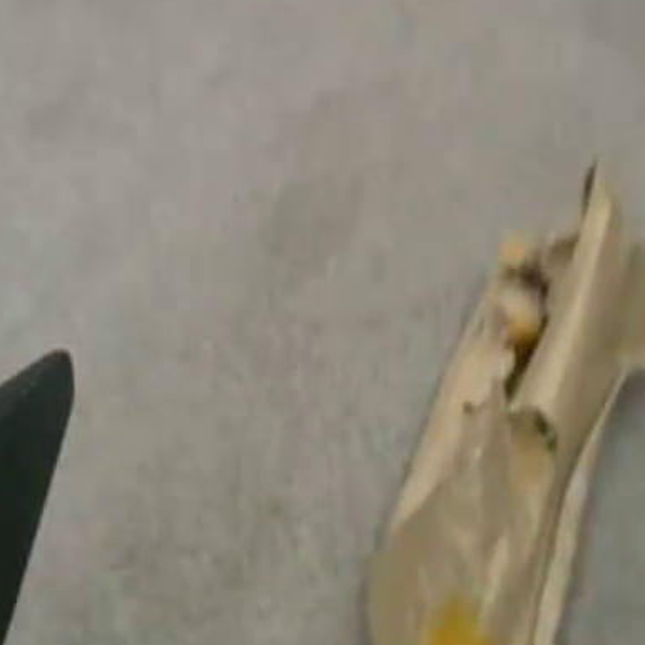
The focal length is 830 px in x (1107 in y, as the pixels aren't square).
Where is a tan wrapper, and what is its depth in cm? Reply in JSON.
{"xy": [513, 503], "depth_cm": 25.1}
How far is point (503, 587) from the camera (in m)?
0.24
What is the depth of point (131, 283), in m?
0.39
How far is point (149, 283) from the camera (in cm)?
38.6
